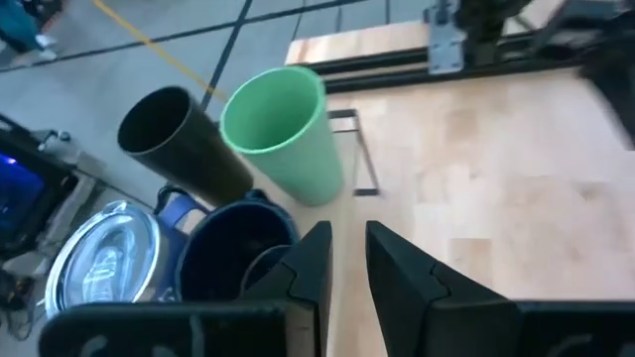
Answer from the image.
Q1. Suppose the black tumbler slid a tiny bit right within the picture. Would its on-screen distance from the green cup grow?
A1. no

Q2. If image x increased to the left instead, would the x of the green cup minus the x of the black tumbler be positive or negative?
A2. negative

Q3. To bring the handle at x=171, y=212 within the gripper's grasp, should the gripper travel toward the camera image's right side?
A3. no

